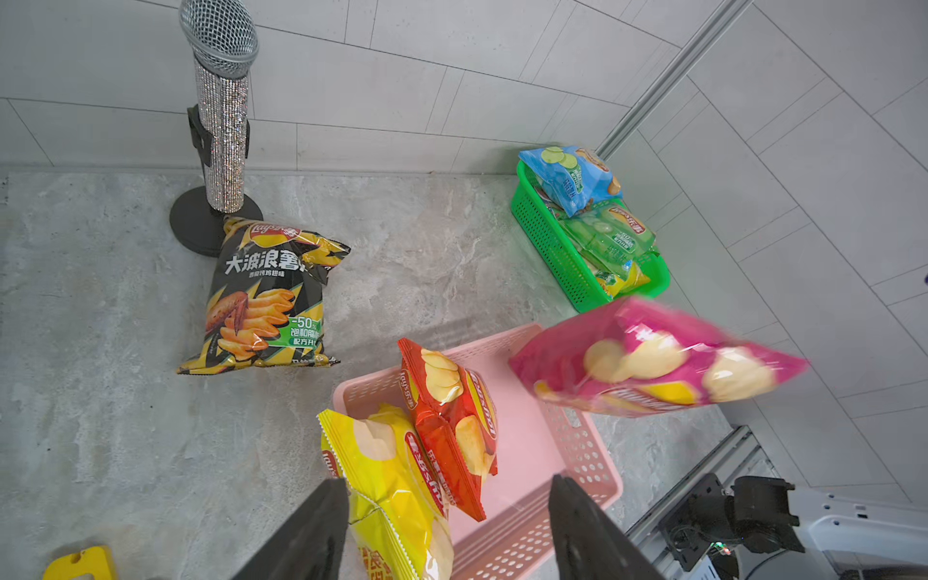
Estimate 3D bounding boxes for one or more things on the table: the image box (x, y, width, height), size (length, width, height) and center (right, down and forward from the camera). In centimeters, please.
- black chip bag: [177, 217, 173, 158], [18.1, 14.8, 9.3], [-23.8, 1.3, 40.3] cm

